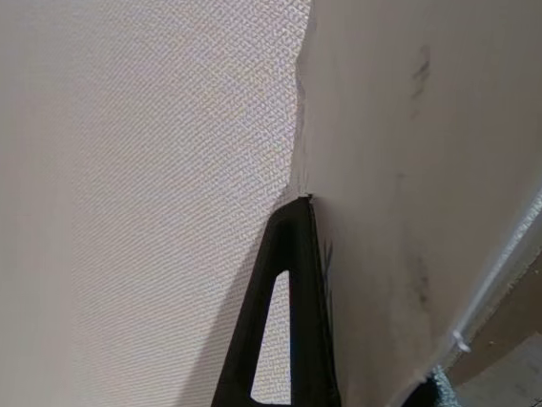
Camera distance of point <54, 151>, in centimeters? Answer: 25.7 centimetres
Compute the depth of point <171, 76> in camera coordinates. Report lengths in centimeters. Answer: 18.6 centimetres
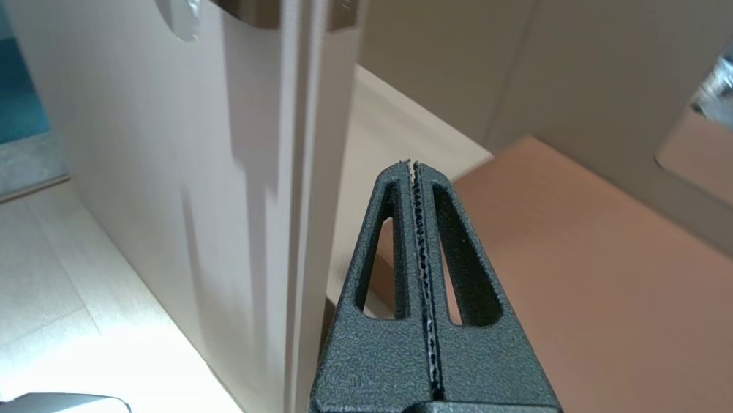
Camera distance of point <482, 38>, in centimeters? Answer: 87.9 centimetres
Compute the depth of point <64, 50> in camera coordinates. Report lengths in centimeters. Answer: 77.3 centimetres
